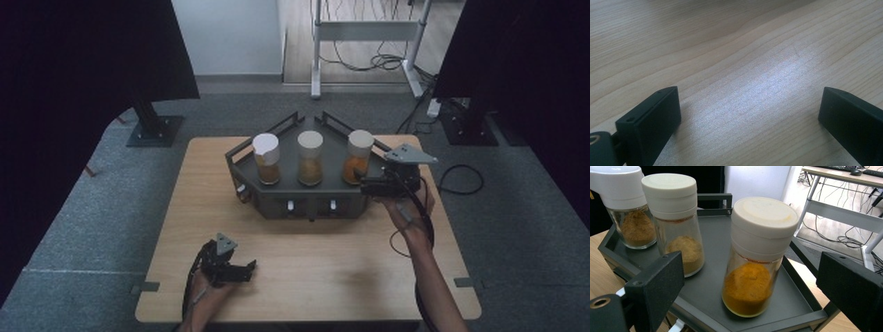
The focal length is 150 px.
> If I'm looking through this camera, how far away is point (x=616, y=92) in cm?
13.0 centimetres.
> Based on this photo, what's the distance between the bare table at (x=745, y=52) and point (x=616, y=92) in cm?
12.2 centimetres.
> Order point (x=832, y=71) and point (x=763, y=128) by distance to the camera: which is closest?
Point (x=763, y=128).
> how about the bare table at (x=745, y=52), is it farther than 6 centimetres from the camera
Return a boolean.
True
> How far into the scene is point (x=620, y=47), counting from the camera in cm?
15.5 centimetres.
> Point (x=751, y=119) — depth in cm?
11.8 centimetres.
